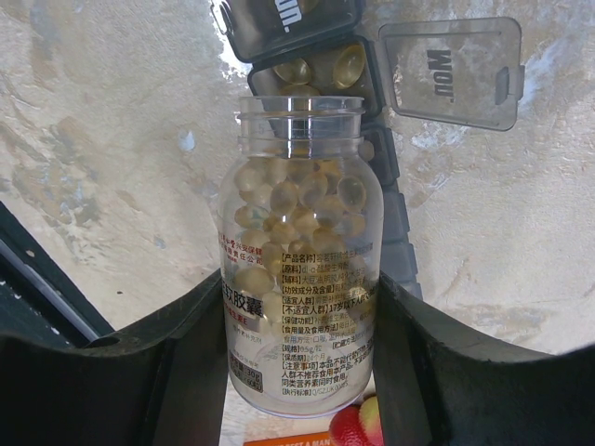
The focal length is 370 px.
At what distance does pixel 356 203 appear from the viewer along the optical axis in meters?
0.10

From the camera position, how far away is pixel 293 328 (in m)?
0.10

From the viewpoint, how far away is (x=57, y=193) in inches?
6.98

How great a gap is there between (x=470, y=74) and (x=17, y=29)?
0.488 feet

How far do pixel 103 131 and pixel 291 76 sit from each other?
88mm

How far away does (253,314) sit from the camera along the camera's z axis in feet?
0.33

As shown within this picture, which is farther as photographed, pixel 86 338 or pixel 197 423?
pixel 86 338

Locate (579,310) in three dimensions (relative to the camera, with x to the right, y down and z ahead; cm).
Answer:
(17.0, 5.1, 22.3)

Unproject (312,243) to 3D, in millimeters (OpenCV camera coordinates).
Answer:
(2, 4, 91)

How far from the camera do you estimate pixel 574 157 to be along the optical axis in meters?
0.15

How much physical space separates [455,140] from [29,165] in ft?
0.62

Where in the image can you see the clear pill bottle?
(299,269)

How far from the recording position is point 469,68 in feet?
0.29

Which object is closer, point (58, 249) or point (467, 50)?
point (467, 50)

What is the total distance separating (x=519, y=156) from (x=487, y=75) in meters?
0.08

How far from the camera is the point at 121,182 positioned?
0.559ft

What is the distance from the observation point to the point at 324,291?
0.314 ft

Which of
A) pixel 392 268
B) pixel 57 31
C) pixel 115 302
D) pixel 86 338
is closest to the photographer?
pixel 57 31
